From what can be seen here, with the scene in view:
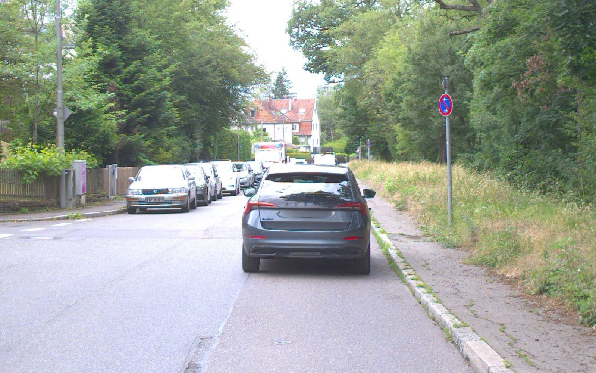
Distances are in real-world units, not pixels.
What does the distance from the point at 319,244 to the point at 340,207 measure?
523 millimetres

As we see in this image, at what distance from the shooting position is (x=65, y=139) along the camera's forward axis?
137 feet

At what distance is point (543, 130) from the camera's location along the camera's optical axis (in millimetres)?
42760

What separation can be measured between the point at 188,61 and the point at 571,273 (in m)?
52.6

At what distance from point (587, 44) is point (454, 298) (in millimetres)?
7487

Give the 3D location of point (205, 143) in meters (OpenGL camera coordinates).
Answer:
(-5.05, 2.33, -69.88)

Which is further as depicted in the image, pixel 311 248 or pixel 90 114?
pixel 90 114

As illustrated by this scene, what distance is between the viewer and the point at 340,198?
53.0 ft

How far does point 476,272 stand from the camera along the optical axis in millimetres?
17034

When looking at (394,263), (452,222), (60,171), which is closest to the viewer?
(394,263)

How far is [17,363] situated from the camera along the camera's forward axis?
9.48 m

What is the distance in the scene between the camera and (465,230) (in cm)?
2243

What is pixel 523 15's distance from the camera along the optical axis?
4410 cm

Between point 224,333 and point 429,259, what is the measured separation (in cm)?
837

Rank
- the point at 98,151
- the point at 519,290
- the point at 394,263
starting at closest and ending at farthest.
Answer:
the point at 519,290 → the point at 394,263 → the point at 98,151

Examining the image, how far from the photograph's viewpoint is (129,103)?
5081cm

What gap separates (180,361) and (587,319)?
410 centimetres

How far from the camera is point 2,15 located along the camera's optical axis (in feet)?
119

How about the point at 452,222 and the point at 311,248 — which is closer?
the point at 311,248

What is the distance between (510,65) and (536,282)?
97.8 feet

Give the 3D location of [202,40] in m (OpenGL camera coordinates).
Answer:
(-4.86, 7.38, -65.16)

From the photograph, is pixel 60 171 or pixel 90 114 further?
pixel 90 114

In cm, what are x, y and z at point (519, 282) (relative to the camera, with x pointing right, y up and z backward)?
(271, -116, -1564)
